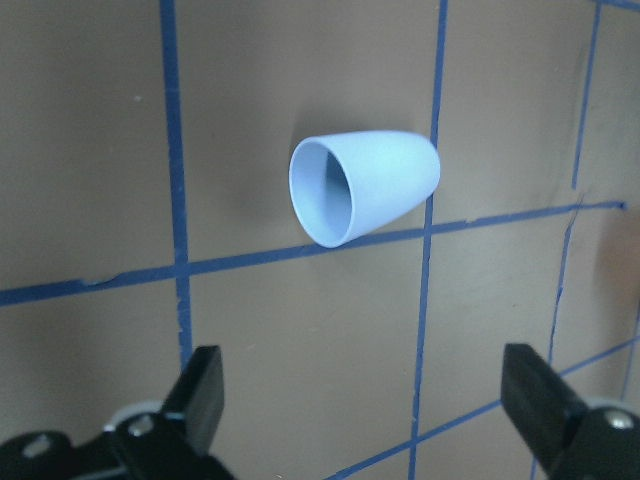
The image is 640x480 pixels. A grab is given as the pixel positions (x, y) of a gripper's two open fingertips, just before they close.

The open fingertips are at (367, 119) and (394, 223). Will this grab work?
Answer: Yes

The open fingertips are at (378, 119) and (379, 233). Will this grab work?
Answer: Yes

